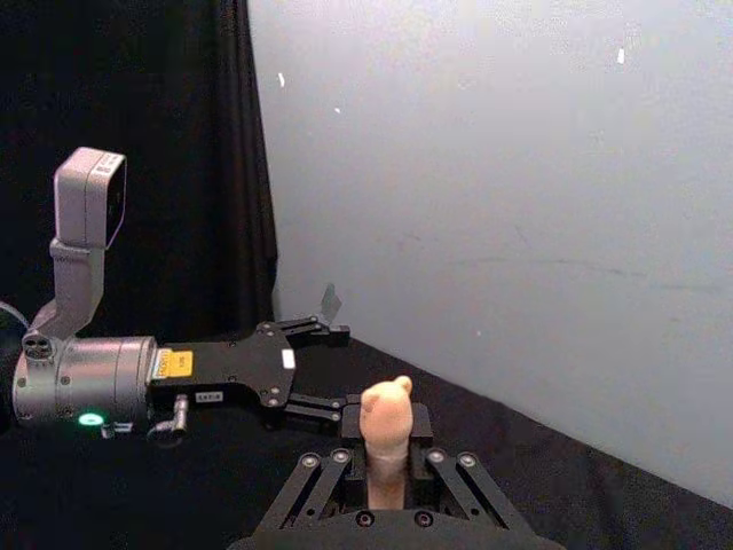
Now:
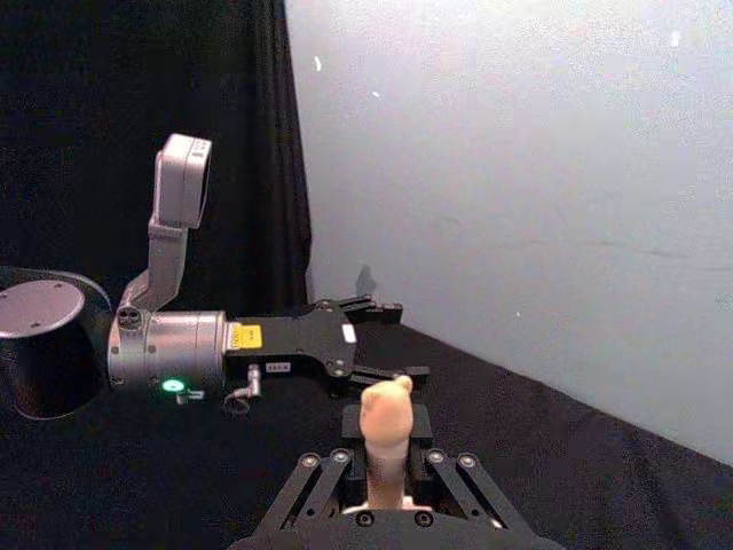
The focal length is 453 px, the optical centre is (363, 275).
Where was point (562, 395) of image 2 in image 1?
[525, 418]
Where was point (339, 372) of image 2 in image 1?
[273, 402]
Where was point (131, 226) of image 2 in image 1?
hidden
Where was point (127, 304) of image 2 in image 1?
[35, 331]
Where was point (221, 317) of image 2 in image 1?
[147, 344]
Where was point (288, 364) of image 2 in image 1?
[220, 394]
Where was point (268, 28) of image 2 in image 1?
[231, 44]
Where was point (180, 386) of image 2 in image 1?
[99, 420]
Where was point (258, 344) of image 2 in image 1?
[188, 372]
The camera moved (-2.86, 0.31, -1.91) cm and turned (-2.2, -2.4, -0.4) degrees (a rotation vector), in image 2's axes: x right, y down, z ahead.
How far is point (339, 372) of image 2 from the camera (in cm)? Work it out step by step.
Match in image 1: (273, 402)
Lens distortion: small
Without the rotation = (273, 402) rotated by (2.2, 2.4, 0.4) degrees = (293, 382)
Disparity in x = 293 - 339 = -46 px
Pixels from centre = 293 - 363 = -70 px
Depth = (focal length * move right - pixels from centre * move ahead) / disparity = (453 * (-2.86) - (-70) * (-1.91)) / (-46) = (-1295.58 - 133.7) / (-46) = -1429.28 / (-46) = 31.1 cm
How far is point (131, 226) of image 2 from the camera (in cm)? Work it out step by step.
Match in image 1: hidden, so can't triangulate
Estimated depth ≈ 84.8 cm
